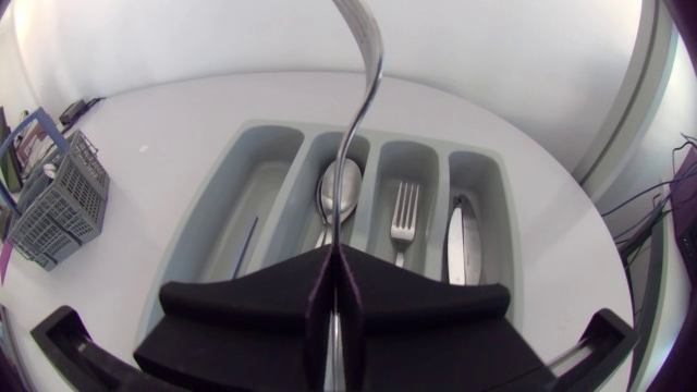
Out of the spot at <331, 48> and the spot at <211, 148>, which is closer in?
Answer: spot at <211, 148>
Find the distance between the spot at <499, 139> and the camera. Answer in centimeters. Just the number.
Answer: 31.4
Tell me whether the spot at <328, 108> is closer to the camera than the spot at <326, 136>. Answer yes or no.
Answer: no
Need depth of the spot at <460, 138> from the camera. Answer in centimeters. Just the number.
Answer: 31.6
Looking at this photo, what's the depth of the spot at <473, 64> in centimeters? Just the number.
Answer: 38.9
